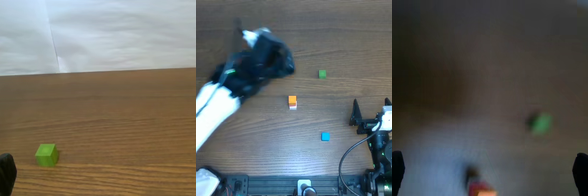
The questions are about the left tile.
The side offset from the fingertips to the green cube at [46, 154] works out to 110 mm to the left.
